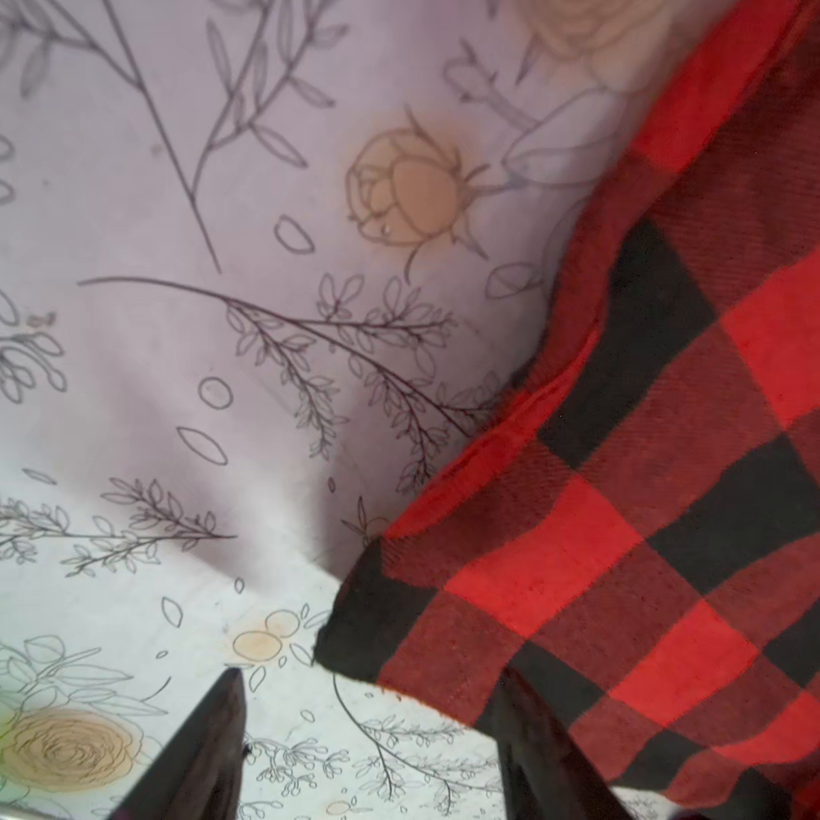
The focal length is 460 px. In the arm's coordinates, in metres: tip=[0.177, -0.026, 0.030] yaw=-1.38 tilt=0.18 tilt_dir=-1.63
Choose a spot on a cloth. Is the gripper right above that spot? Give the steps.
Cloth: at (735, 531)
Where the gripper would land: (354, 604)
Error right in the picture: about 0.101 m
Error up in the picture: about 0.010 m
Picture right, in the arm's axes = (cos(yaw), sin(yaw)) = (cos(-1.38), sin(-1.38)) = (0.190, -0.982)
Picture up, in the arm's axes = (-sin(yaw), cos(yaw)) = (0.982, 0.190)
Move = error right * picture right + error up * picture up = 0.101 * (0.190, -0.982) + 0.010 * (0.982, 0.190) = (0.029, -0.097) m
Goal = tip + move = (0.177, -0.026) + (0.029, -0.097) = (0.206, -0.123) m
Distance to move = sqrt(0.029^2 + (-0.097)^2) = 0.101 m
Lined up (within 0.02 m)? 0.101 >= 0.02, so no
